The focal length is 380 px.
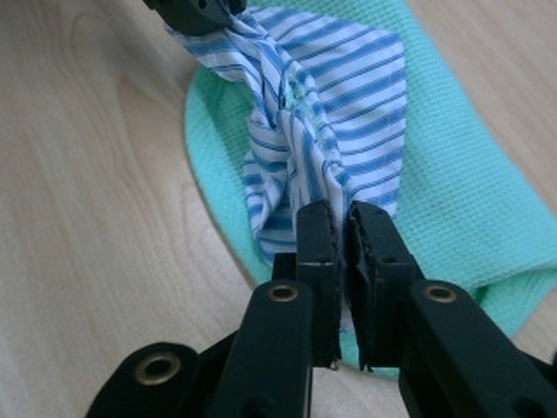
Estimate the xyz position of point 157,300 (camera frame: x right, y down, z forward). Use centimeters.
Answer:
(-4.0, 3.1, 12.9)

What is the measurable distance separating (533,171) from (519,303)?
72 millimetres

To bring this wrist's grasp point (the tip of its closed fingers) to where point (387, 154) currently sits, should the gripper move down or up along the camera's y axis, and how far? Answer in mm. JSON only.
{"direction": "up", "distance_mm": 29}

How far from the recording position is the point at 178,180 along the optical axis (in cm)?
14.9

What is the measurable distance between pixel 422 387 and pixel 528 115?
182 mm

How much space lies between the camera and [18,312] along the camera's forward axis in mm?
123

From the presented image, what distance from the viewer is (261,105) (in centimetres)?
11.1

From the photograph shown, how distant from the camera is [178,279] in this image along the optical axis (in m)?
0.133

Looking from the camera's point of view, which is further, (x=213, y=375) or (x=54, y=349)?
(x=54, y=349)

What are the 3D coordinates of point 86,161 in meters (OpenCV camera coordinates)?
(-0.072, -0.018, 0.148)

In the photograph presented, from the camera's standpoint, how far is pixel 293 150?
9.8 cm

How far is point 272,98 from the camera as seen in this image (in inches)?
4.43

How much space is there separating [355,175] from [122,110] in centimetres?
9.8

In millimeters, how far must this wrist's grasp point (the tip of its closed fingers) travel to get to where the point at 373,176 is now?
39

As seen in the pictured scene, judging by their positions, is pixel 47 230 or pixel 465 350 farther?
pixel 47 230

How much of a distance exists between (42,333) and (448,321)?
4.70 inches

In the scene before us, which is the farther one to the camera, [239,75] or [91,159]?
[91,159]

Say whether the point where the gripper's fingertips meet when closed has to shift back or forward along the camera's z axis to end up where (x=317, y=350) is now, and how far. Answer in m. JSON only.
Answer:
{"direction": "back", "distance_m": 0.036}

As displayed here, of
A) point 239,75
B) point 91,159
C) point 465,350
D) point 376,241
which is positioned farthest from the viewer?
point 91,159

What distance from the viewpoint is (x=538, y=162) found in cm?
17.6

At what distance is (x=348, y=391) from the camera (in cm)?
12.4

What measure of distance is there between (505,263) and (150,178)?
5.36 inches

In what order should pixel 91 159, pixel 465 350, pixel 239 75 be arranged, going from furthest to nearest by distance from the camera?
pixel 91 159 > pixel 239 75 > pixel 465 350

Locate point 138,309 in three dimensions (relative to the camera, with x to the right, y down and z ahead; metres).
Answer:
(-0.046, 0.033, 0.128)

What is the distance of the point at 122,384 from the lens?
0.056 m

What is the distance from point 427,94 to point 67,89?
0.147m

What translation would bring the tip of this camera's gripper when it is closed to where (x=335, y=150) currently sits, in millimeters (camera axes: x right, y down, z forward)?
(1, -27, 10)
